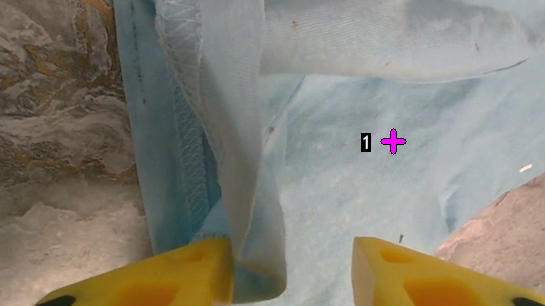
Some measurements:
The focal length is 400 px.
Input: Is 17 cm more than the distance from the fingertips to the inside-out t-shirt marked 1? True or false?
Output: true
